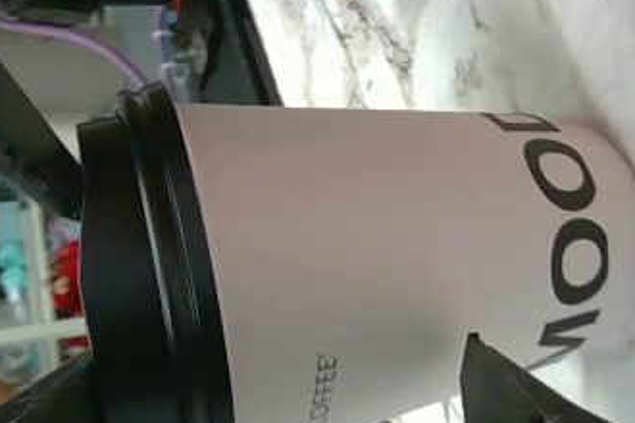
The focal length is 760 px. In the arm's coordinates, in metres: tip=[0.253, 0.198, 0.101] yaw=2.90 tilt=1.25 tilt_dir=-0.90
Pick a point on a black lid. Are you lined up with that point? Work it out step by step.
Black lid: at (147, 264)
Going straight down, the gripper lands at: (560, 322)
Error right in the picture ≈ 0.003 m
Error up in the picture ≈ 0.024 m
Picture right, in the arm's axes = (cos(yaw), sin(yaw)) = (cos(2.90), sin(2.90)) = (-0.971, 0.239)
Picture up, in the arm's axes = (-sin(yaw), cos(yaw)) = (-0.239, -0.971)
Move = error right * picture right + error up * picture up = 0.003 * (-0.971, 0.239) + 0.024 * (-0.239, -0.971) = (-0.009, -0.023) m
Goal = tip + move = (0.253, 0.198) + (-0.009, -0.023) = (0.244, 0.175) m
Distance to move = sqrt((-0.009)^2 + (-0.023)^2) = 0.025 m
Lined up (within 0.02 m)? 0.025 >= 0.02, so no
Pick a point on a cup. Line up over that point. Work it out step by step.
Cup: at (291, 268)
Going straight down, the gripper lands at: (560, 322)
Error right in the picture ≈ 0.008 m (measured parallel to the ground, though from here the point appears left of the landing spot)
Error up in the picture ≈ 0.023 m
Picture right, in the arm's axes = (cos(yaw), sin(yaw)) = (cos(2.90), sin(2.90)) = (-0.971, 0.239)
Picture up, in the arm's axes = (-sin(yaw), cos(yaw)) = (-0.239, -0.971)
Move = error right * picture right + error up * picture up = 0.008 * (-0.971, 0.239) + 0.023 * (-0.239, -0.971) = (-0.013, -0.020) m
Goal = tip + move = (0.253, 0.198) + (-0.013, -0.020) = (0.240, 0.178) m
Distance to move = sqrt((-0.013)^2 + (-0.020)^2) = 0.024 m
Already lined up (within 0.02 m)? 0.024 >= 0.02, so no
